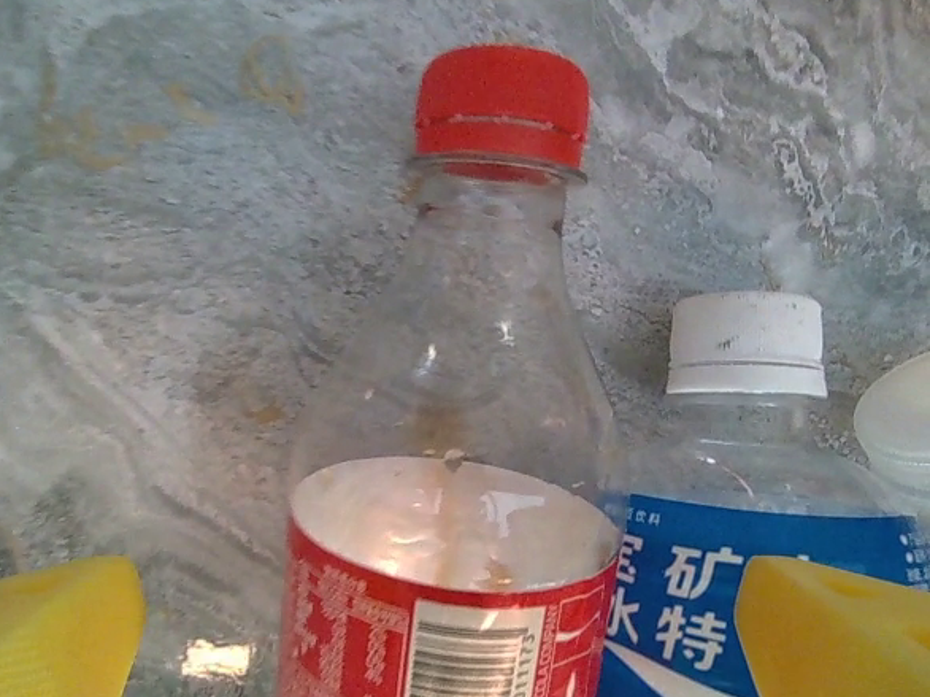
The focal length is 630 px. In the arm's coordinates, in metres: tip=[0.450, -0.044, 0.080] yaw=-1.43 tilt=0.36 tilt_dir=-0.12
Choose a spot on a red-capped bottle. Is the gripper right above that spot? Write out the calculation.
Red-capped bottle: at (462, 453)
Where the gripper would land: (438, 592)
Offset right in the image: about 0.006 m
Offset up in the image: about 0.018 m
Image right, in the arm's axes = (cos(yaw), sin(yaw)) = (cos(-1.43), sin(-1.43)) = (0.140, -0.990)
Image up, in the arm's axes = (-sin(yaw), cos(yaw)) = (0.990, 0.140)
Move = offset right * image right + offset up * image up = 0.006 * (0.140, -0.990) + 0.018 * (0.990, 0.140) = (0.019, -0.003) m
Target = tip + move = (0.450, -0.044) + (0.019, -0.003) = (0.469, -0.047) m
Length of the move = sqrt(0.019^2 + (-0.003)^2) = 0.019 m
Lined up (within 0.02 m)? 0.019 < 0.02, so yes
